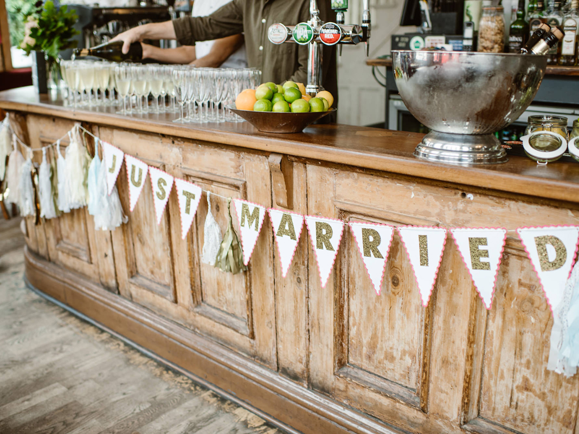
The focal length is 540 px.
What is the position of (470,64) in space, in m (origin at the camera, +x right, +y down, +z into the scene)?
(0.39, -0.33, 1.18)

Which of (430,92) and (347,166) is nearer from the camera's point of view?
(430,92)

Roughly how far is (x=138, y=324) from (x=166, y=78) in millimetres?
1074

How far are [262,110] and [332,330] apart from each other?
71 cm

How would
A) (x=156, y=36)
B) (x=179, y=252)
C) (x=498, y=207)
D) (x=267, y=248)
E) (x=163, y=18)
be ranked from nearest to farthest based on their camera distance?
(x=498, y=207) < (x=267, y=248) < (x=179, y=252) < (x=156, y=36) < (x=163, y=18)

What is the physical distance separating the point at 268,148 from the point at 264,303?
560 mm

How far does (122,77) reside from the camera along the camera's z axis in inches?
87.5

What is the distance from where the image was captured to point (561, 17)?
10.2 feet

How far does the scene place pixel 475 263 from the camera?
1.26m

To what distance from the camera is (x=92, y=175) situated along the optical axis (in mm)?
2295

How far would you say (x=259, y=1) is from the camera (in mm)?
2619

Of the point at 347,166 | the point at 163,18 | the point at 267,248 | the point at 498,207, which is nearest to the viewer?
the point at 498,207

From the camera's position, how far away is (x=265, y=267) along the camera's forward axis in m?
1.81

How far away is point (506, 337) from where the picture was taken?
1316 millimetres

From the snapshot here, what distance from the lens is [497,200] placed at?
1.25 m

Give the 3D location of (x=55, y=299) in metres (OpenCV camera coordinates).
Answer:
(-1.27, 0.45, 2.91)

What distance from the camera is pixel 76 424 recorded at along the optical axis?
6.38 ft

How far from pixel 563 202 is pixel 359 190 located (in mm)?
515

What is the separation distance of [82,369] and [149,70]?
1.29m

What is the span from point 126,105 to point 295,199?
3.64 ft

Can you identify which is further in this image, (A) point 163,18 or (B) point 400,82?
(A) point 163,18

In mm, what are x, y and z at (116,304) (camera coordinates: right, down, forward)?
(-802, 408, 2493)

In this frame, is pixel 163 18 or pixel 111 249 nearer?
pixel 111 249
